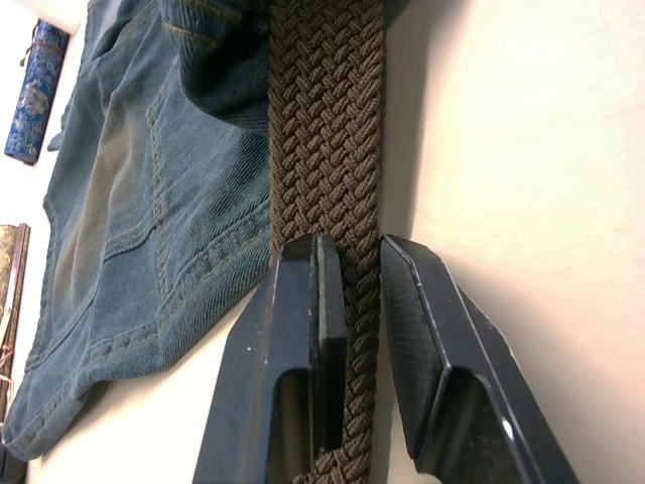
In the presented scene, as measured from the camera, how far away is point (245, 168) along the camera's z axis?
0.143m

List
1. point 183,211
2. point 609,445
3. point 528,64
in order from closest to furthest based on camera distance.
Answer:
point 609,445 → point 528,64 → point 183,211

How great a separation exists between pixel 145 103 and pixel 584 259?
0.833 ft

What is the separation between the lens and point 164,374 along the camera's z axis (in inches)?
6.56

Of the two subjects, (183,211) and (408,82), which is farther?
(183,211)

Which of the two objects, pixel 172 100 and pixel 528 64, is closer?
pixel 528 64

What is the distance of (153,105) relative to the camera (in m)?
0.237

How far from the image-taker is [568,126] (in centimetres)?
8.1

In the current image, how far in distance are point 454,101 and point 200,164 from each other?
4.74 inches

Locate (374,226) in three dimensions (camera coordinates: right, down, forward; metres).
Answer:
(0.014, -0.003, 0.098)

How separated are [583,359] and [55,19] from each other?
2.544 ft

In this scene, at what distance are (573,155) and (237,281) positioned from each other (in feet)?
0.342

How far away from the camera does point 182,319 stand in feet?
0.508

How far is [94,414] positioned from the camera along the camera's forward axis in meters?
0.217

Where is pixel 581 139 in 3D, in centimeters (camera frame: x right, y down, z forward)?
(5.3, -2.0, 7.9)

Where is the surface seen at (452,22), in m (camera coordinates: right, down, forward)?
(0.035, -0.057, 0.103)

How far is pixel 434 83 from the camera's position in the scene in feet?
0.336

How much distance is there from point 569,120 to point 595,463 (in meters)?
0.065

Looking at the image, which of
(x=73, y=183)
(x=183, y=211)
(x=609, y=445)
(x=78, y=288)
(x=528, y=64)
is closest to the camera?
(x=609, y=445)

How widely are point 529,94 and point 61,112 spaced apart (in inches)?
25.63

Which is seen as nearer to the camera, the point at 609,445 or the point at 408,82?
the point at 609,445

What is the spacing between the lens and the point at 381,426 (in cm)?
9.0

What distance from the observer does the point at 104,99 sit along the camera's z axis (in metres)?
0.299
